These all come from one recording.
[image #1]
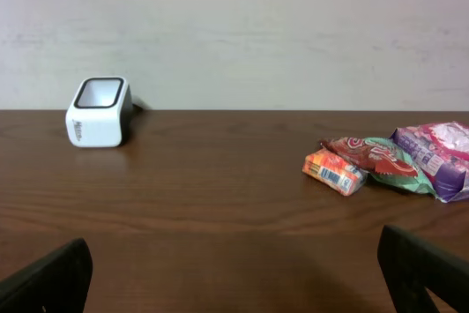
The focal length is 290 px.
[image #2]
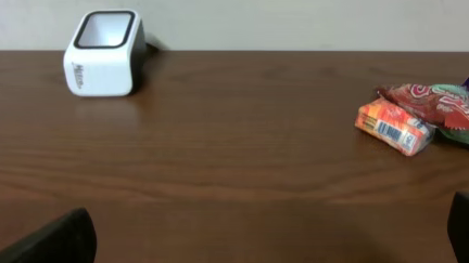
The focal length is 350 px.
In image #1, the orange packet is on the right.
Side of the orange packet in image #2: right.
